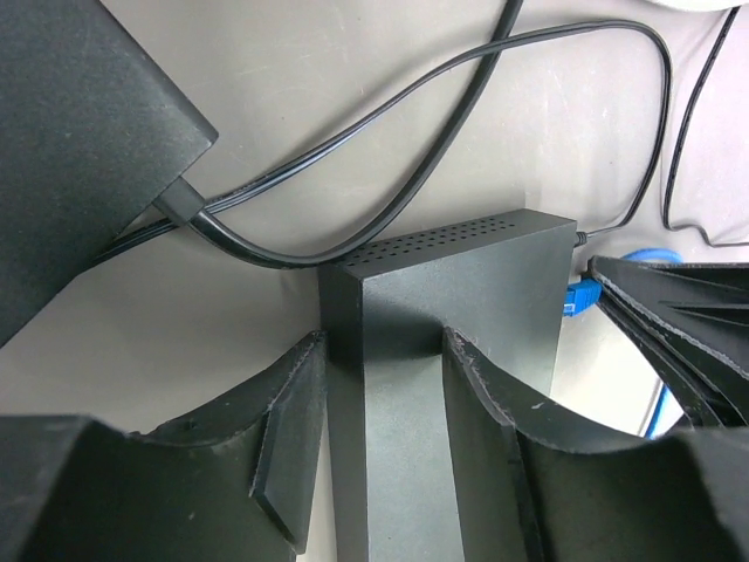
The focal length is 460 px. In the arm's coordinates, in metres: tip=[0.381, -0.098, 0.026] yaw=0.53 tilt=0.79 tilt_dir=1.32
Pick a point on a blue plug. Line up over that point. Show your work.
Blue plug: at (578, 295)
Spot straight below the gripper: (383, 340)
Gap right in the image ≈ 0.107 m
Gap up in the image ≈ -0.008 m (as if seen from straight overhead; perspective puts the point's pixel above the landing spot)
Image right, in the arm's axes = (cos(yaw), sin(yaw)) = (cos(0.53), sin(0.53)) = (0.863, 0.506)
Image up, in the arm's axes = (-sin(yaw), cos(yaw)) = (-0.506, 0.863)
Move = gap right · image right + gap up · image up = 0.107 · (0.863, 0.506) + (-0.008) · (-0.506, 0.863) = (0.096, 0.047) m
Target = tip + move = (0.381, -0.098) + (0.096, 0.047) = (0.477, -0.051) m
Distance to move = √(0.096² + 0.047²) = 0.107 m
Already lined up (within 0.02 m)? 0.107 ≥ 0.02, so no
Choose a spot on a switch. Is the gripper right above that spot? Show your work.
Switch: at (468, 269)
Spot straight below the gripper: (383, 340)
Gap right in the image ≈ 0.024 m
Gap up in the image ≈ 0.023 m
Image right, in the arm's axes = (cos(yaw), sin(yaw)) = (cos(0.53), sin(0.53)) = (0.863, 0.506)
Image up, in the arm's axes = (-sin(yaw), cos(yaw)) = (-0.506, 0.863)
Move = gap right · image right + gap up · image up = 0.024 · (0.863, 0.506) + 0.023 · (-0.506, 0.863) = (0.009, 0.032) m
Target = tip + move = (0.381, -0.098) + (0.009, 0.032) = (0.390, -0.066) m
Distance to move = √(0.009² + 0.032²) = 0.033 m
Lined up (within 0.02 m)? 0.033 ≥ 0.02, so no
